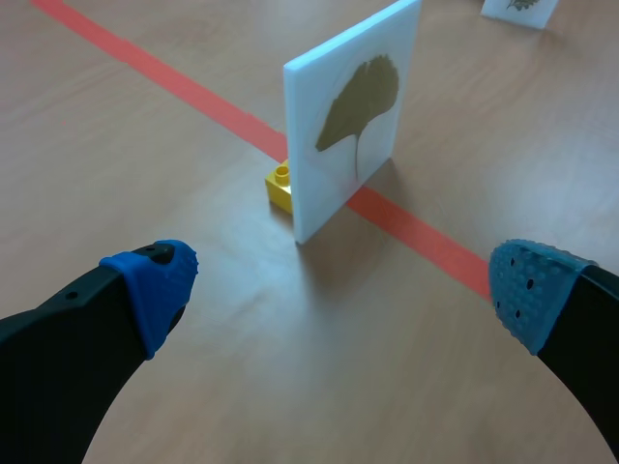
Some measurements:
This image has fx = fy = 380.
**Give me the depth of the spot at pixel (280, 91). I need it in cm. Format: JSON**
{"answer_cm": 27.7}

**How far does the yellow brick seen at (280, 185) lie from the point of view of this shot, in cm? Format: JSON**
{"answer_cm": 21.1}

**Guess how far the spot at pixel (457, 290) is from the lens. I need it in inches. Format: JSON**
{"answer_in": 7.6}

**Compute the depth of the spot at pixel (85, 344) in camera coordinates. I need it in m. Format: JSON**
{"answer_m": 0.074}

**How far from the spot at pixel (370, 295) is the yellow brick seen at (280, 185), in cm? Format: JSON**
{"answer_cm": 7.7}

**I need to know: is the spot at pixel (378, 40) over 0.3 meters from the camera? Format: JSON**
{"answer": false}

